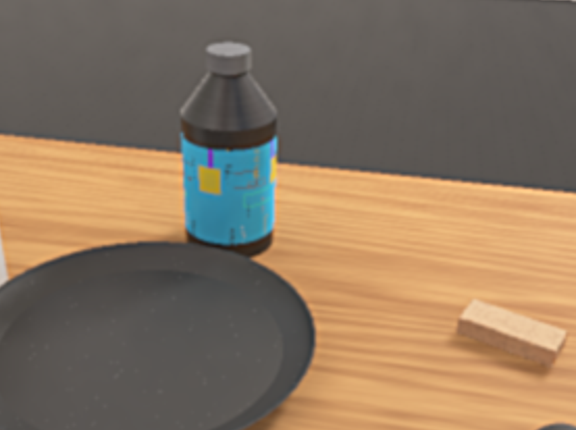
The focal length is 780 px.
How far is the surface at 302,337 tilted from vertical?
56°

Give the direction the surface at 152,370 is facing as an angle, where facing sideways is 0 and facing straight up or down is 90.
90°

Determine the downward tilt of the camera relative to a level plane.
28°

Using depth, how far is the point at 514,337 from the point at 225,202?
22.0 centimeters

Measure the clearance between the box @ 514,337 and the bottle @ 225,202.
16.2 centimeters

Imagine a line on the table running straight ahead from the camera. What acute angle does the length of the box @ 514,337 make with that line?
58°

